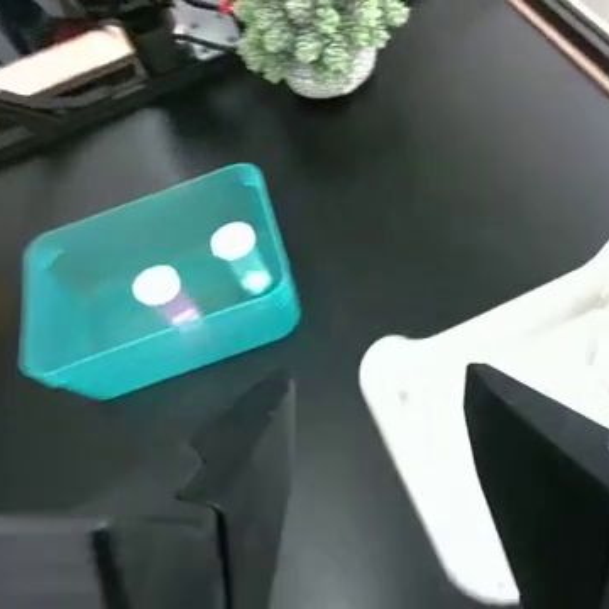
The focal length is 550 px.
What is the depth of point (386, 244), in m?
0.433
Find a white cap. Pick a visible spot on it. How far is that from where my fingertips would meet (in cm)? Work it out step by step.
Where the fingertips would meet: pixel (392, 396), depth ≈ 10.9 cm
White cap: pixel (234, 237), depth ≈ 38.2 cm
Ahead = object depth - fingertip depth = 38.2 - 10.9 = 27.3 cm
Right of the fingertips ≈ -8.3 cm
Down from the fingertips ≈ -6.3 cm
Distance = √(ahead² + right² + down²) = √(27.3² + (-8.3)² + (-6.3)²) = 29.2 cm
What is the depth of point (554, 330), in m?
0.361
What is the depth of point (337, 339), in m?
0.398
